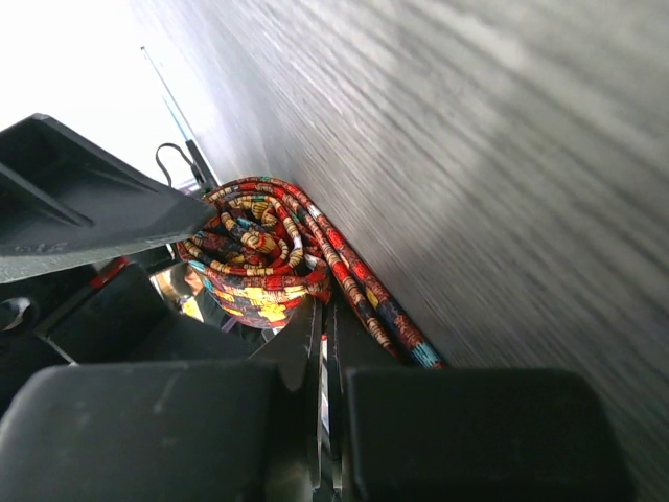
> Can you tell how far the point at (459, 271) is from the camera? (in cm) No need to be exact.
7
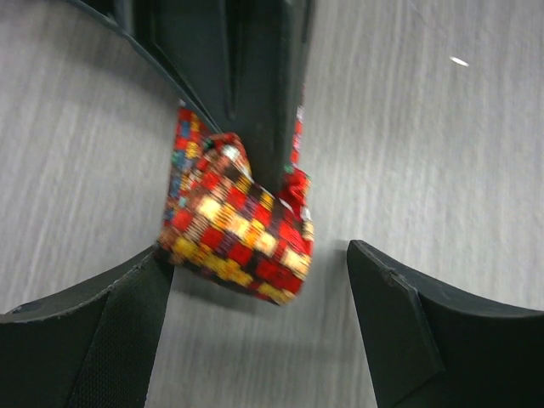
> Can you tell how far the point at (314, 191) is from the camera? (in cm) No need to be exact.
16
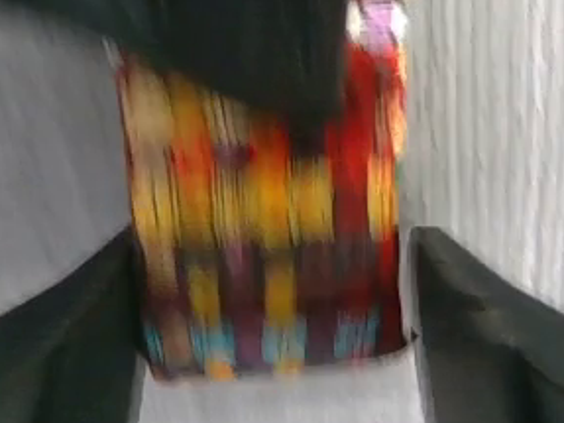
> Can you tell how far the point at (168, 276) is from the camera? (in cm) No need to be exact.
13
